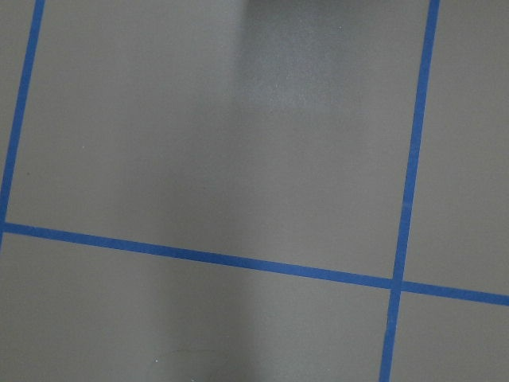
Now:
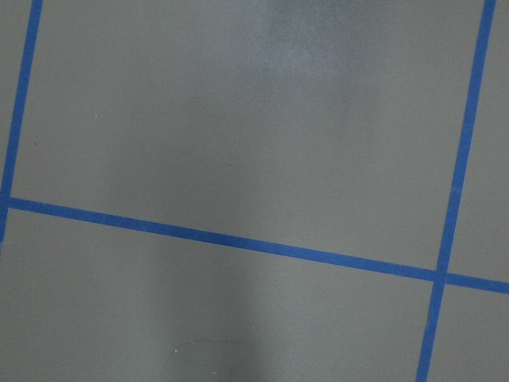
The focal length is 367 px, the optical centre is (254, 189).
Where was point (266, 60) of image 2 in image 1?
[234, 95]
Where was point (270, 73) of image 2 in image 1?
[238, 106]
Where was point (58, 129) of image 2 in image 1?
[49, 160]
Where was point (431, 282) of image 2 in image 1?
[389, 290]
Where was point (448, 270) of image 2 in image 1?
[404, 279]
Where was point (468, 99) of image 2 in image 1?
[414, 124]
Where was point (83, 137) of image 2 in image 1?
[71, 166]
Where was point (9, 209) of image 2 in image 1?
[4, 233]
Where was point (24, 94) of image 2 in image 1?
[19, 129]
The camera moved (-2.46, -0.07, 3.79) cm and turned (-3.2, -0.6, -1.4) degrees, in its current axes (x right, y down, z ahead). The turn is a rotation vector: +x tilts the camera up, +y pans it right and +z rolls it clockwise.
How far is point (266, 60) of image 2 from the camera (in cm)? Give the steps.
Match in image 1: (234, 95)
Lens distortion: small
Without the rotation = (234, 95) rotated by (3.2, 0.6, 1.4) degrees = (240, 72)
Shift in x = 240 - 266 = -26 px
Pixels from centre = 240 - 254 = -14 px
Depth = (focal length * move right - pixels from centre * move ahead) / shift = (367 * (-2.46) - (-14) * 3.79) / (-26) = (-902.82 - (-53.06)) / (-26) = -849.76 / (-26) = 32.7 cm
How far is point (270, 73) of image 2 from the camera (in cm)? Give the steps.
Match in image 1: (238, 106)
Lens distortion: small
Without the rotation = (238, 106) rotated by (3.2, 0.6, 1.4) degrees = (244, 84)
Shift in x = 244 - 270 = -26 px
Pixels from centre = 244 - 254 = -10 px
Depth = (focal length * move right - pixels from centre * move ahead) / shift = (367 * (-2.46) - (-10) * 3.79) / (-26) = (-902.82 - (-37.9)) / (-26) = -864.92 / (-26) = 33.3 cm
